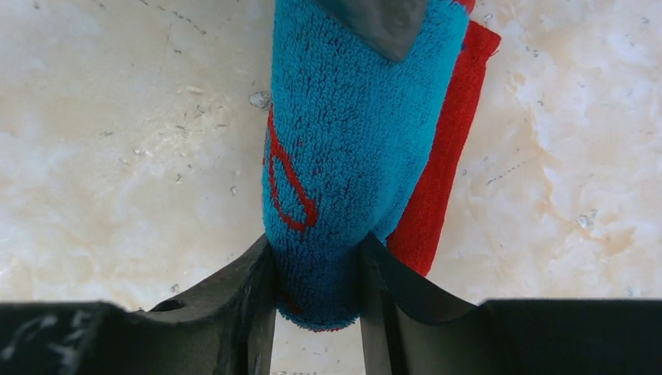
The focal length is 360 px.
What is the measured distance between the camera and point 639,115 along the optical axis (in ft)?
0.569

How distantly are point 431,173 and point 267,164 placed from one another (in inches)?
2.76

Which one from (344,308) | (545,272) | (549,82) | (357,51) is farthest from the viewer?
(545,272)

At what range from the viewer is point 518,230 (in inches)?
7.03

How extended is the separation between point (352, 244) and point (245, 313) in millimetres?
49

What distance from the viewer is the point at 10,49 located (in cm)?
12.7

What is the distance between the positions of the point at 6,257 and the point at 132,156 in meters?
0.066

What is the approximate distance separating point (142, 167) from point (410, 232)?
0.372ft

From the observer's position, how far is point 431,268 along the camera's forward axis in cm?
17.6

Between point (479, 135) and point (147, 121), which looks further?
point (479, 135)

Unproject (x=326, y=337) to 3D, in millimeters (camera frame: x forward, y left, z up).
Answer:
(176, 2, -73)

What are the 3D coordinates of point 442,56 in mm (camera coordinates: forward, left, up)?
(107, -33, 39)

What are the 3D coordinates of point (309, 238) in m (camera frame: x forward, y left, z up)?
(0.116, 0.007, -0.016)

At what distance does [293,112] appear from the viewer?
0.105m

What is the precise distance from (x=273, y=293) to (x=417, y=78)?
0.082 m

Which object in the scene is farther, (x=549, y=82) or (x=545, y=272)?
(x=545, y=272)

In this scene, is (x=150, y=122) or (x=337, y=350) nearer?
(x=150, y=122)

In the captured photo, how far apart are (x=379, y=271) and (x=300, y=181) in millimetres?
35

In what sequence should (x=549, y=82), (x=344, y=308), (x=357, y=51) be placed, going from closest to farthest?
1. (x=357, y=51)
2. (x=344, y=308)
3. (x=549, y=82)

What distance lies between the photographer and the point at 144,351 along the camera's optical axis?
0.138 ft

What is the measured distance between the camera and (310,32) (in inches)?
3.83

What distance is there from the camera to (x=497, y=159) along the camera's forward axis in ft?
0.548

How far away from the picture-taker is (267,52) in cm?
14.1
